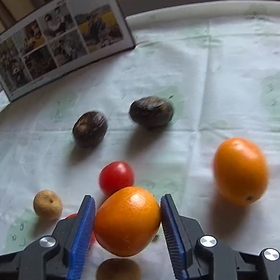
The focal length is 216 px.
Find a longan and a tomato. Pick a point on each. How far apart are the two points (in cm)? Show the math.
Longan: pixel (47, 204), depth ≈ 16.6 cm
Tomato: pixel (116, 178), depth ≈ 15.6 cm
Offset in the image plane ≈ 6.3 cm
Depth offset = 16.6 − 15.6 = 1.0 cm
Straight-line distance = √(offset in the image plane² + depth offset²) = √(6.3² + 1.0²) = 6.4 cm
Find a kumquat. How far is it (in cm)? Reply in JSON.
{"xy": [240, 171], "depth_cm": 11.1}
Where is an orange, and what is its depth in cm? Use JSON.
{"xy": [127, 221], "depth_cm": 10.4}
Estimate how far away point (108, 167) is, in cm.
16.3
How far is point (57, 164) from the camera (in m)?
0.223
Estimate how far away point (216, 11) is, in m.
0.305
